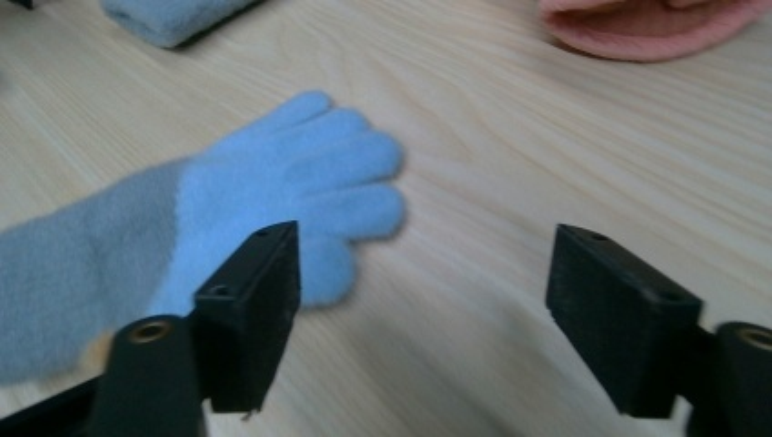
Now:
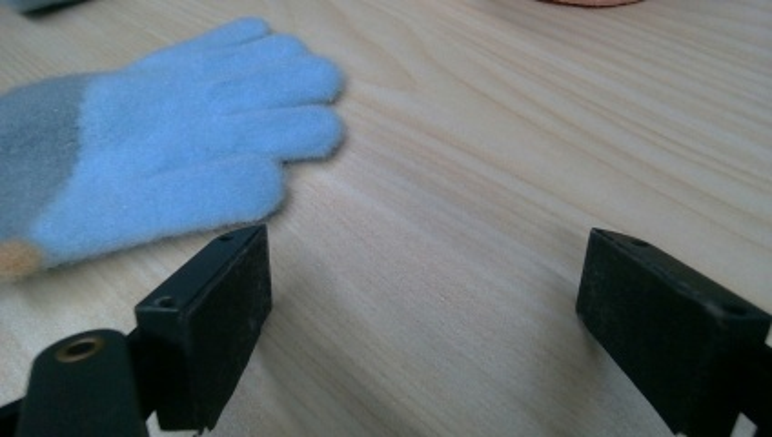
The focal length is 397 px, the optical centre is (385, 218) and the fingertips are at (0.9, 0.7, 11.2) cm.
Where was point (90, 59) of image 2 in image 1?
[177, 136]
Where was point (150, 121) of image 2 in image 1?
[234, 206]
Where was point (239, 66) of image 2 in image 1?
[308, 146]
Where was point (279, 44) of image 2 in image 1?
[342, 119]
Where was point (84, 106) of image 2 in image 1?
[180, 196]
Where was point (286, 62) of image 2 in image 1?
[350, 140]
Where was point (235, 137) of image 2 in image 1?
[309, 220]
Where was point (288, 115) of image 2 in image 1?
[355, 196]
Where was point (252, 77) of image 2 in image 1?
[320, 157]
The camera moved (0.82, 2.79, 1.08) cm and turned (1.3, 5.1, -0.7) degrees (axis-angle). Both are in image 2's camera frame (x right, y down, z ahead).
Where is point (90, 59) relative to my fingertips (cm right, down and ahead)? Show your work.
Match in image 1: (177, 136)
Lens distortion: small
Without the rotation = (177, 136) rotated by (-1.3, -5.1, 0.7) degrees = (132, 138)
Shift in y = 138 − 59 = 79 px
Pixels from centre = 138 − 218 = -80 px
Depth = (focal length × move down − pixels from centre × move ahead) / shift = (397 × 2.79 − (-80) × 1.08) / 79 = (1107.63 − (-86.4)) / 79 = 1194.03 / 79 = 15.1 cm
Right of the camera ≈ -11.3 cm
Down from the camera ≈ -6.2 cm
From the fingertips = (right, down, depth) − fingertips = (-11.3, -6.2, 15.1) − (0.9, 0.7, 11.2) = (-12.2, -6.9, 3.9) cm
Between the fingers? no
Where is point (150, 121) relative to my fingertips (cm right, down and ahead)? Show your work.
Match in image 1: (234, 206)
Lens distortion: small
Without the rotation = (234, 206) rotated by (-1.3, -5.1, 0.7) degrees = (192, 213)
Shift in y = 213 − 121 = 92 px
Pixels from centre = 213 − 218 = -5 px
Depth = (focal length × move down − pixels from centre × move ahead) / shift = (397 × 2.79 − (-5) × 1.08) / 92 = (1107.63 − (-5.4)) / 92 = 1113.03 / 92 = 12.1 cm
Right of the camera = (x − centre x) × depth / focal length = (150 − 385) × 12.1 / 397 = -7.2 cm
Down from the camera = (y − centre y) × depth / focal length = (121 − 218) × 12.1 / 397 = -3.0 cm
From the fingertips = (right, down, depth) − fingertips = (-7.2, -3.0, 12.1) − (0.9, 0.7, 11.2) = (-8.1, -3.7, 0.9) cm
Between the fingers? no
